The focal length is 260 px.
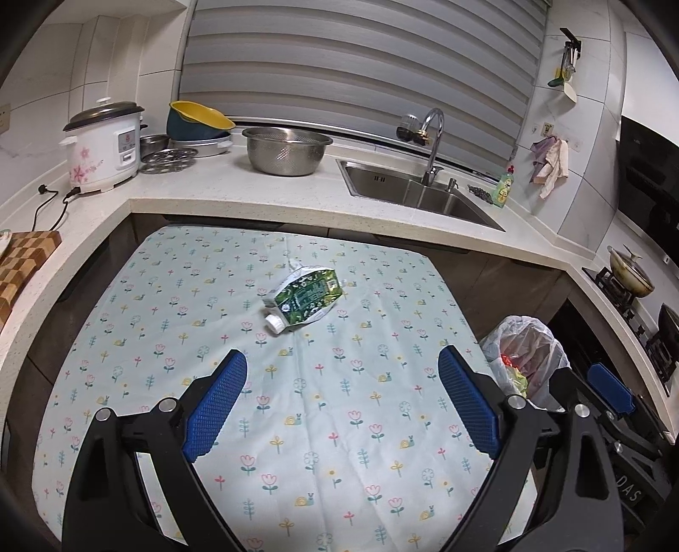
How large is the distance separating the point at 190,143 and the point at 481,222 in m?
1.067

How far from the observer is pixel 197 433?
65 millimetres

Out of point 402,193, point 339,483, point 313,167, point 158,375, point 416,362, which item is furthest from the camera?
point 402,193

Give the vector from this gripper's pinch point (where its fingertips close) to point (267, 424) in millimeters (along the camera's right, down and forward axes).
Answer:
(-81, 131, 119)

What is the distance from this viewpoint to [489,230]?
73.3 centimetres

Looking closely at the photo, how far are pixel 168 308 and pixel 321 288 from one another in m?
0.249

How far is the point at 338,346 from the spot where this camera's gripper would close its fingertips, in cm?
23.9

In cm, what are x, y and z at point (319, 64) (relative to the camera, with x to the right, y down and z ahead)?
(-8.2, -83.7, 78.4)

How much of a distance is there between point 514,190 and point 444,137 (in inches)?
19.21

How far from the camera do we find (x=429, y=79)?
2.785 ft

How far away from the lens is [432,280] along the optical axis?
1.785ft

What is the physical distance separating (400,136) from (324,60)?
18.50 inches

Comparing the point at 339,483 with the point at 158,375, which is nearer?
the point at 339,483

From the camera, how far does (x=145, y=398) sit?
224mm

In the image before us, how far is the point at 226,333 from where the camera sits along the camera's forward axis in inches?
13.21

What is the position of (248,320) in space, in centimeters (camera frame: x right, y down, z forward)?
(-13.6, 6.6, 36.3)

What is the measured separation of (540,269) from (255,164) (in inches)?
41.58

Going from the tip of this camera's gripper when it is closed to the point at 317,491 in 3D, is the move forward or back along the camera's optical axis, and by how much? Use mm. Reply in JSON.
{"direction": "forward", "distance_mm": 67}

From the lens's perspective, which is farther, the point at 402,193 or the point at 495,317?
the point at 402,193

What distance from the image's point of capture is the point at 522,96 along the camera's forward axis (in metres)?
0.875

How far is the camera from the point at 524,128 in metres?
0.979

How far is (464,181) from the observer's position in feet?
3.737

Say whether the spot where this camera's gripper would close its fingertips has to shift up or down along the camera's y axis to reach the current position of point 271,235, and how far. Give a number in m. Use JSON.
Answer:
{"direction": "up", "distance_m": 0.124}

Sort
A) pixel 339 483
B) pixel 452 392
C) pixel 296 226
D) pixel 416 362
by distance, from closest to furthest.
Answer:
pixel 452 392, pixel 339 483, pixel 416 362, pixel 296 226

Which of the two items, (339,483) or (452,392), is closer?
(452,392)

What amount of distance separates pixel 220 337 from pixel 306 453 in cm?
19.3

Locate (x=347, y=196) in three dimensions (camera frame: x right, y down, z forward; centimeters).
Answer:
(1.7, -20.2, 64.9)
